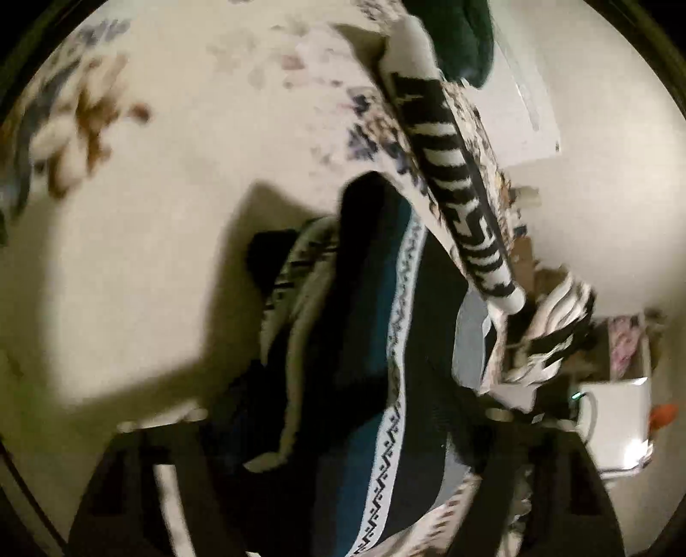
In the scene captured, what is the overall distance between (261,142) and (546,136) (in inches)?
63.84

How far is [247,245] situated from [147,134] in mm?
79

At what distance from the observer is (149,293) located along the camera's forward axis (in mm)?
88

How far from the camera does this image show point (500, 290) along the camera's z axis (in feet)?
1.288

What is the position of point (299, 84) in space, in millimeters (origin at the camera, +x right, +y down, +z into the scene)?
(-33, -150, 147)

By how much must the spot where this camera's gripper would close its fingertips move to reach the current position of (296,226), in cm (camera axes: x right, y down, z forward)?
(-2.8, -7.3, 1.9)

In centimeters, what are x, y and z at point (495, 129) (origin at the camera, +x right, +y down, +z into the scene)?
(80.1, -87.2, 106.0)

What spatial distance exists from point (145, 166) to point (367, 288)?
111 mm

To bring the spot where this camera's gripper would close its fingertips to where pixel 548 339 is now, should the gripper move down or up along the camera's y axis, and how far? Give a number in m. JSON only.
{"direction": "down", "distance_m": 0.269}

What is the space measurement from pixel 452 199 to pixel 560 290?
173.6 centimetres

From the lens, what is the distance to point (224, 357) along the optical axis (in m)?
0.115

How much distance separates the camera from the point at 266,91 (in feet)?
0.421

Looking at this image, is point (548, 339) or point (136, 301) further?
point (548, 339)

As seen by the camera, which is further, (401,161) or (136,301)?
(401,161)

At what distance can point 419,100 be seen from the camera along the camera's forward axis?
0.724 feet

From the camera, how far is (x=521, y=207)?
142.8 centimetres

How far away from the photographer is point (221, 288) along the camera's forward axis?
0.378ft

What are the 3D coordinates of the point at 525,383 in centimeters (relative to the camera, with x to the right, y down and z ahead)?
(126.8, 64.1, 148.3)

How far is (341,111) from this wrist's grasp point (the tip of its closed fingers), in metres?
0.188

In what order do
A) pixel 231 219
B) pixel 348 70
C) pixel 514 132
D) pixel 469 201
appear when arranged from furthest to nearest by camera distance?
pixel 514 132 → pixel 469 201 → pixel 348 70 → pixel 231 219

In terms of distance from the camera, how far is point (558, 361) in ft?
4.361

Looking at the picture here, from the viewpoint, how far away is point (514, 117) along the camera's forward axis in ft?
3.134

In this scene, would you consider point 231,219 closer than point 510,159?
Yes

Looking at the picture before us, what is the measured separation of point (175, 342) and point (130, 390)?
31 mm

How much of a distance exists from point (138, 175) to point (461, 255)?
1.279ft

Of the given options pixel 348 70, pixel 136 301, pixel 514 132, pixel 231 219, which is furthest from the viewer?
pixel 514 132

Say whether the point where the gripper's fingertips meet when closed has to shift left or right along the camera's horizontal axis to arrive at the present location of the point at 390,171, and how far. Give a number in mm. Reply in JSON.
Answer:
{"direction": "right", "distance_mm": 42}
